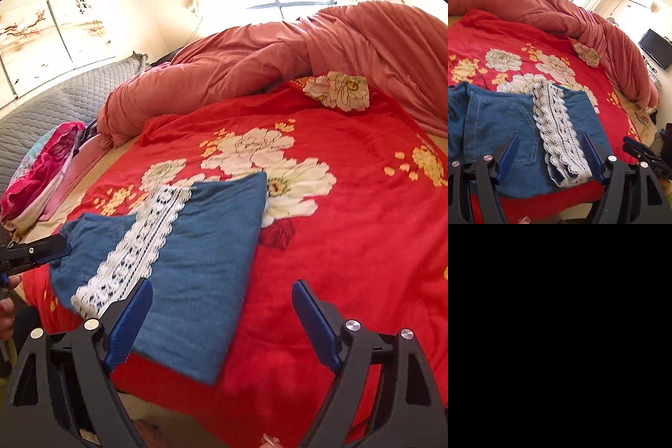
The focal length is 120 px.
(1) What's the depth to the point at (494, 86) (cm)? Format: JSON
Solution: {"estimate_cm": 21.0}
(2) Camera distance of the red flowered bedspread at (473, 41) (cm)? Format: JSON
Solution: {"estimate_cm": 24.0}
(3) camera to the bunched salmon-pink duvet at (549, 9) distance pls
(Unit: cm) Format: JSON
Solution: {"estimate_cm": 45.1}
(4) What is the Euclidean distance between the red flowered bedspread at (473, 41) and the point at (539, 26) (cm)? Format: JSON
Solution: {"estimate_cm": 33.4}
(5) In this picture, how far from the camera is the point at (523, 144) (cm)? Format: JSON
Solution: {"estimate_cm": 16.0}
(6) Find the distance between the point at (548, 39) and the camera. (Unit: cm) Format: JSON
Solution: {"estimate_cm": 47.2}
